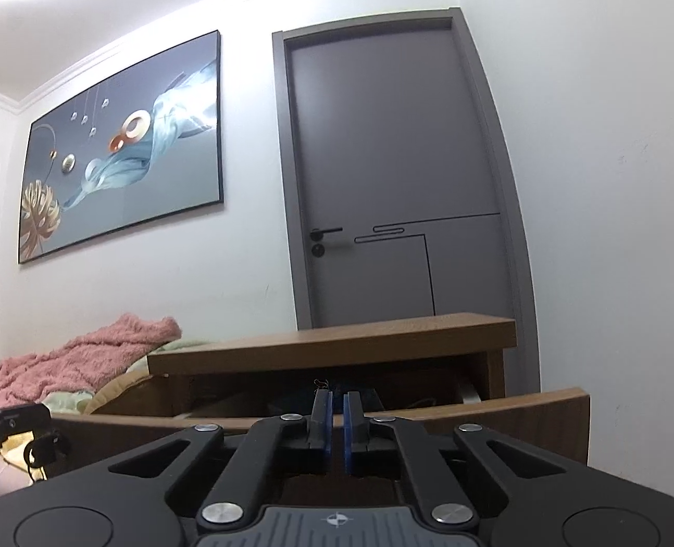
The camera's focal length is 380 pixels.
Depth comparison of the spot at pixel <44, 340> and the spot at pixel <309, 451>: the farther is the spot at pixel <44, 340>.
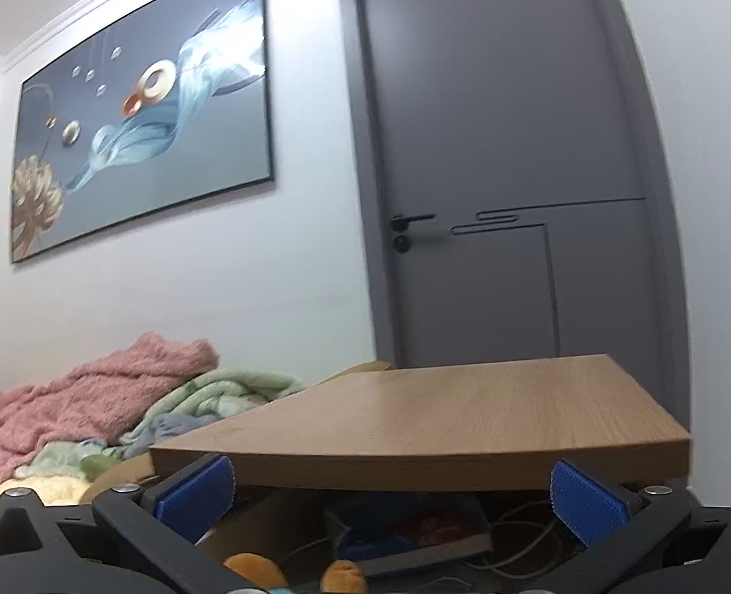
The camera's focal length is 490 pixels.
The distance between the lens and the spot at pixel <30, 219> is 1909 millimeters.
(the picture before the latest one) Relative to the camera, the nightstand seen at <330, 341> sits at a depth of 364 millimeters.
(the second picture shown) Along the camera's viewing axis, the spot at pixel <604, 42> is 1312 millimeters out.
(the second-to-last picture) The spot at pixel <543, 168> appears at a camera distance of 1113 millimeters.
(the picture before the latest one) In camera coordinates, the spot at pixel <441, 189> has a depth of 1536 millimeters.
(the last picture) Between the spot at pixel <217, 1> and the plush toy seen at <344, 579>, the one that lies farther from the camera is the spot at pixel <217, 1>.
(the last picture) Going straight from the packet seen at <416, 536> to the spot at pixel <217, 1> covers 1938 millimeters.
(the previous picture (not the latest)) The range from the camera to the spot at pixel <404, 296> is 1523 millimeters.
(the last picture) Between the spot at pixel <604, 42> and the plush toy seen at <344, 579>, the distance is 1639 millimeters.
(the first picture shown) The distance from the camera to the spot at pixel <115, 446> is 208 millimeters.
